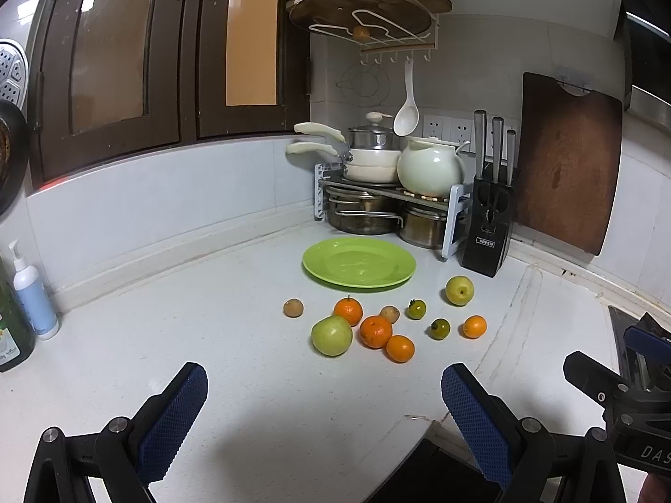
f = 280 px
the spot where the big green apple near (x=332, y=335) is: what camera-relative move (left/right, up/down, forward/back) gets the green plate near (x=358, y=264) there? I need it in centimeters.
Left by 6.0 cm; down by 9.8 cm; back by 24.0 cm
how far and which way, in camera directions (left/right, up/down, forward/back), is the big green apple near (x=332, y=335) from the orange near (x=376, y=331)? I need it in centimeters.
Left by 5.5 cm; down by 0.1 cm; back by 1.7 cm
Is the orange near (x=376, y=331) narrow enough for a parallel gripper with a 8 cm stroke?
Yes
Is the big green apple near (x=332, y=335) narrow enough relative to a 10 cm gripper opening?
Yes
